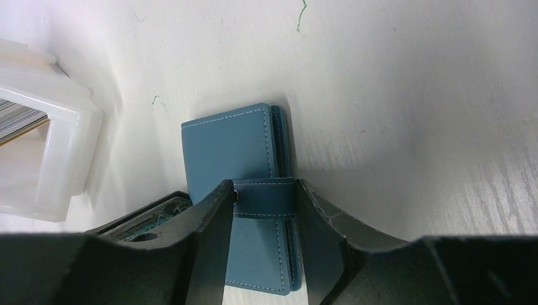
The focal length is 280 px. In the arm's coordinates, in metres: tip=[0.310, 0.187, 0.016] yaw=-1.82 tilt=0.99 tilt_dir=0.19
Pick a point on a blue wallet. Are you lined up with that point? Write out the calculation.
Blue wallet: at (236, 149)
Spot straight below the gripper: (264, 184)
Offset right in the picture ≈ -0.018 m
Offset up in the picture ≈ 0.019 m
Picture right, in the arm's axes = (cos(yaw), sin(yaw)) = (cos(-1.82), sin(-1.82)) = (-0.247, -0.969)
Picture up, in the arm's axes = (-sin(yaw), cos(yaw)) = (0.969, -0.247)
Move = offset right × picture right + offset up × picture up = -0.018 × (-0.247, -0.969) + 0.019 × (0.969, -0.247) = (0.023, 0.013) m
New position = tip + move = (0.310, 0.187) + (0.023, 0.013) = (0.333, 0.200) m
Length of the move = √(0.023² + 0.013²) = 0.026 m
Lined up (within 0.02 m)? 0.026 ≥ 0.02, so no
